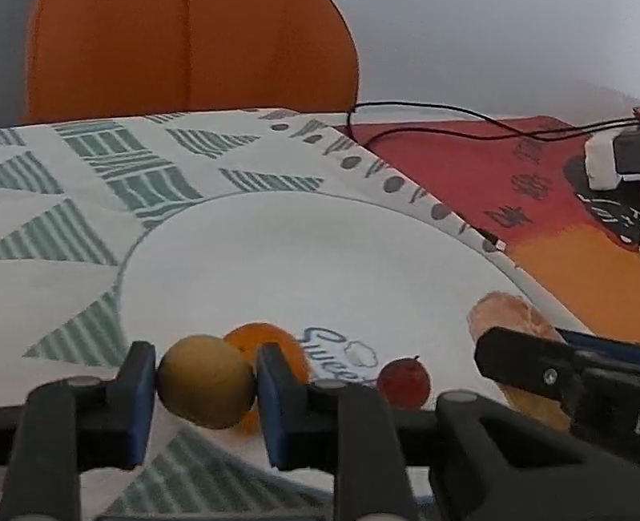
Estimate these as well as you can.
Input: how far away is the round olive-brown fruit @ (206, 380) from the camera in this shot
Answer in a sentence.
Output: The image puts the round olive-brown fruit @ (206, 380) at a depth of 13.4 centimeters.
Input: Does the gap between the lens and the spot at (150, 321) exceed 55 centimeters?
Output: No.
Input: The spot at (229, 203) and the white round plate @ (296, 258): distance? Answer in a sentence.
Output: The direct distance between the spot at (229, 203) and the white round plate @ (296, 258) works out to 4.7 centimeters.
Input: I want the one farther from the camera, the spot at (215, 362) or the spot at (229, 203). Answer in a sentence.
Output: Of the spot at (215, 362) and the spot at (229, 203), the one farther from the camera is the spot at (229, 203).
